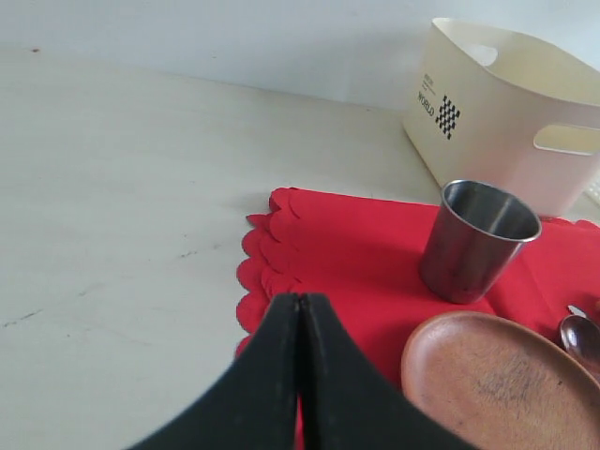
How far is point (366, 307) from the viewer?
13.59 inches

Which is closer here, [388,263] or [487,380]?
[487,380]

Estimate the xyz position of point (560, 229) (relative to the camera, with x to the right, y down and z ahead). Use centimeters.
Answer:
(27.6, 2.6, 49.2)

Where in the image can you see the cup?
(476, 239)

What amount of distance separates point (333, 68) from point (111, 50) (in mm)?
293

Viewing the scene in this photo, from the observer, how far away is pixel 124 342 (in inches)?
11.22

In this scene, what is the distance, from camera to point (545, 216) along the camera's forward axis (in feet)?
1.636

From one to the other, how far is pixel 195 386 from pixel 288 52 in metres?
0.467

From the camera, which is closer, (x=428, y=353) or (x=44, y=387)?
(x=44, y=387)

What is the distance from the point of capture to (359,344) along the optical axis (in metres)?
0.316

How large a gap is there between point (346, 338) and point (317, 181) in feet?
1.290

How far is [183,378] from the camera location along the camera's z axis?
0.899 feet

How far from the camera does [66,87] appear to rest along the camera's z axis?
534 mm

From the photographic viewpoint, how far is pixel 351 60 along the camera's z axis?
24.81 inches

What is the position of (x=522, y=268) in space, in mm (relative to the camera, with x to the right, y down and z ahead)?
(206, 59, 428)

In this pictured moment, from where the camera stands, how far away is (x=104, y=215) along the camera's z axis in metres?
0.374

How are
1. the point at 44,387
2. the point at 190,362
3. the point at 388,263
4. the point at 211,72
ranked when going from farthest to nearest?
the point at 211,72
the point at 388,263
the point at 190,362
the point at 44,387

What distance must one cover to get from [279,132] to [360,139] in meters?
0.106
